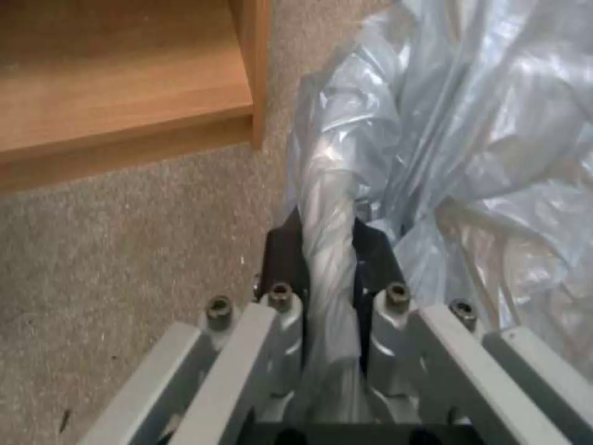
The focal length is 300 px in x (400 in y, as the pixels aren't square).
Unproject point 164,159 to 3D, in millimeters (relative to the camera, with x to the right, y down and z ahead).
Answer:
(-167, -57, 376)

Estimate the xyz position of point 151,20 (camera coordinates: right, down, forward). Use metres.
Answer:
(-0.180, -0.186, 0.370)

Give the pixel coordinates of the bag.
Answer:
(327, 211)

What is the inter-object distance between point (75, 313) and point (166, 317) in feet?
0.299

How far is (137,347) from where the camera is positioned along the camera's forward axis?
31.2 cm

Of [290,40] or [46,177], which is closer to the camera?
[46,177]

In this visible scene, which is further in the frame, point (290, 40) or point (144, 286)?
point (290, 40)

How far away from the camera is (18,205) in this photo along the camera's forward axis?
331 millimetres

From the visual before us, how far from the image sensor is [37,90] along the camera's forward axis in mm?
314

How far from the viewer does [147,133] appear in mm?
327

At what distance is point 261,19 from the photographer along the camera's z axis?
289 mm

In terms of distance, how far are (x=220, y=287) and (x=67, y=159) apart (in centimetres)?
19.7

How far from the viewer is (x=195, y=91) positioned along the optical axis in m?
0.342

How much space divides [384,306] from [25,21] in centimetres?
46.4

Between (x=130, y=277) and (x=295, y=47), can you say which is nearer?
(x=130, y=277)

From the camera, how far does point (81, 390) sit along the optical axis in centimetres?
29.1

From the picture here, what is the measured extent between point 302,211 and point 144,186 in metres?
0.303

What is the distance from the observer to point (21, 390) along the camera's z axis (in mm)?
283
